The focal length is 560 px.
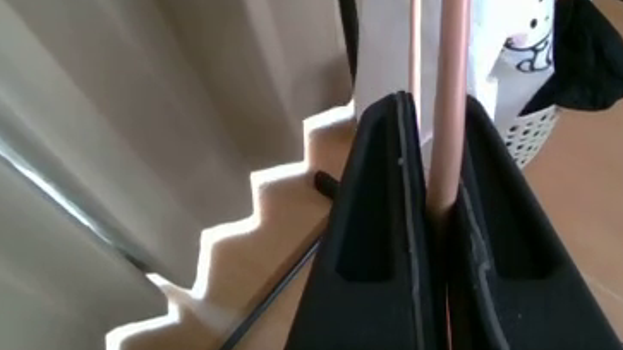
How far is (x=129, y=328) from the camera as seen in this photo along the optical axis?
1.28m

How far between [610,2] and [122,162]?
138.5 cm

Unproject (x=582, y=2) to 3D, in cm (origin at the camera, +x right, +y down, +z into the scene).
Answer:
(55.0, -35.1, 106.8)

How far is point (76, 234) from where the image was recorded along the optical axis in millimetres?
993

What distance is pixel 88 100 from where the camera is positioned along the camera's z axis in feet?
2.88

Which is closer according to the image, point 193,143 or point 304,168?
point 193,143

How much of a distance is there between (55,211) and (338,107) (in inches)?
28.13

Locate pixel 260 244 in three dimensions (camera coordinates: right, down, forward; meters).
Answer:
(-0.116, 0.158, 1.339)

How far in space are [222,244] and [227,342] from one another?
0.757ft

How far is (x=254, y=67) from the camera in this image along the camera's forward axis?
1060 millimetres

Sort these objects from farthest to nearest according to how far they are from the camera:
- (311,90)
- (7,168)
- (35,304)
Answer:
(311,90) → (35,304) → (7,168)

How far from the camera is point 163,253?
1.17 m

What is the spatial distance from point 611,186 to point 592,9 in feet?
1.38

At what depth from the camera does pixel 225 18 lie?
37.09 inches

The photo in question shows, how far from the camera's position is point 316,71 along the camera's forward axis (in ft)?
4.15

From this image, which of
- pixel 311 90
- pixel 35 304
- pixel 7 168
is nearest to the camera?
pixel 7 168

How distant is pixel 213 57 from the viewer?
999 millimetres

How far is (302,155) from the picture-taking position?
4.589 feet

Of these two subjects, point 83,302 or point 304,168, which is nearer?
point 83,302

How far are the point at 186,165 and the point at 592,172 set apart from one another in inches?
35.85

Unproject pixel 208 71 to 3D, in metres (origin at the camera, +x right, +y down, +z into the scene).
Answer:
(-0.181, -0.187, 1.019)

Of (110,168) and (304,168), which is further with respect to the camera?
(304,168)

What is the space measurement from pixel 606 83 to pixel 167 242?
0.93 m
